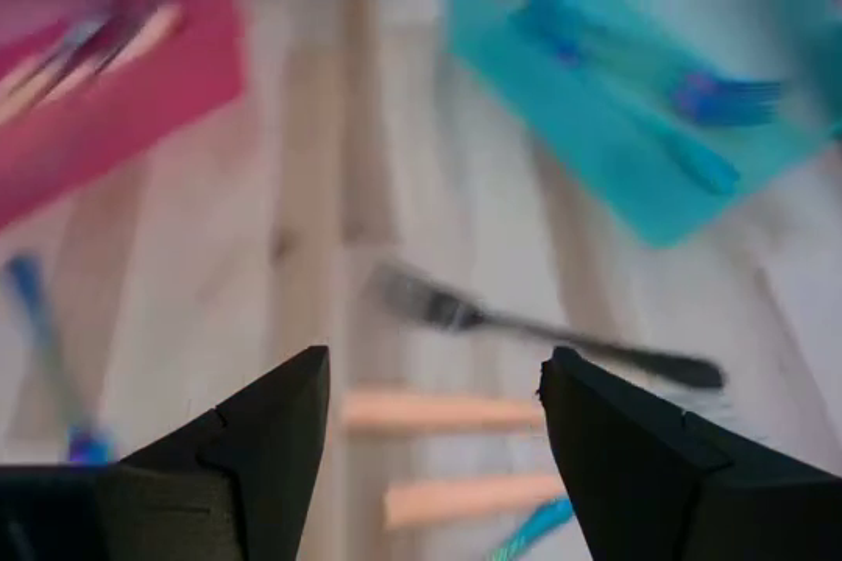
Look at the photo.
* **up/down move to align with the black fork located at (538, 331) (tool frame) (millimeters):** down by 73
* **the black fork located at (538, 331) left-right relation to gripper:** right
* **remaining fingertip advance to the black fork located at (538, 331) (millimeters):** 168
